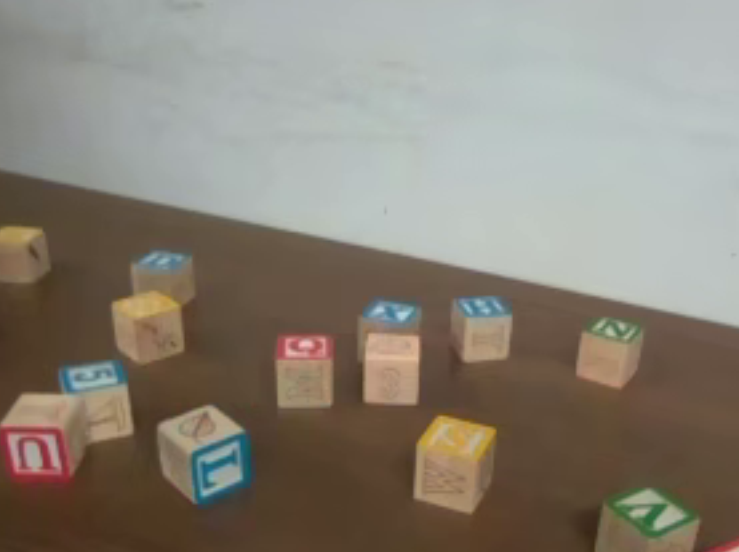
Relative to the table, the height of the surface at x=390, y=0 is 19.0 cm.
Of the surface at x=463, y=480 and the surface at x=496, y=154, the surface at x=496, y=154 is higher.
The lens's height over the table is 25.4 cm.
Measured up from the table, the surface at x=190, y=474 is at 1.7 cm.
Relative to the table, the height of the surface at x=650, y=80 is 15.8 cm.
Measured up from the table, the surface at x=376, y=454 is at 0.0 cm.
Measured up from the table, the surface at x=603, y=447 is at 0.0 cm.
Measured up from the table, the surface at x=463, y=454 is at 2.9 cm.
